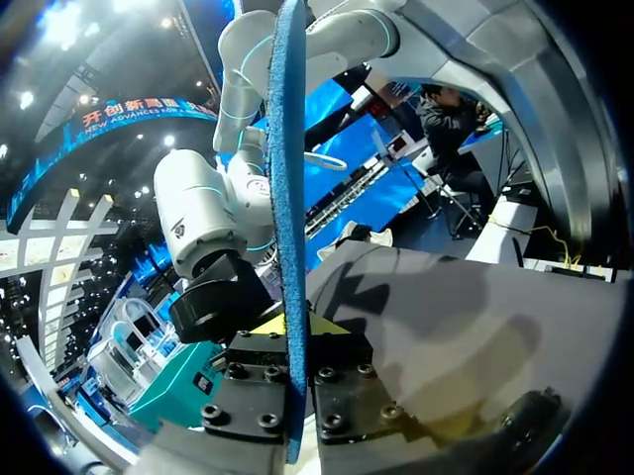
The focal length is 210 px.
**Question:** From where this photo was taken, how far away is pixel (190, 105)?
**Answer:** Around 144 inches

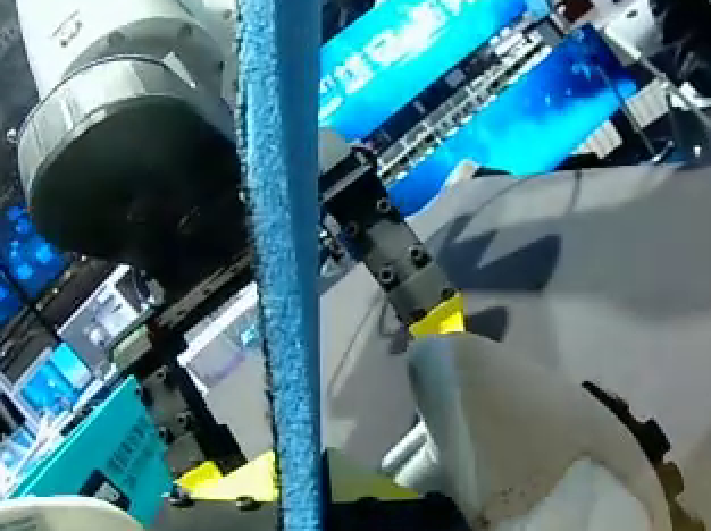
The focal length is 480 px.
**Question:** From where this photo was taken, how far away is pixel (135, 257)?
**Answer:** Around 7 inches

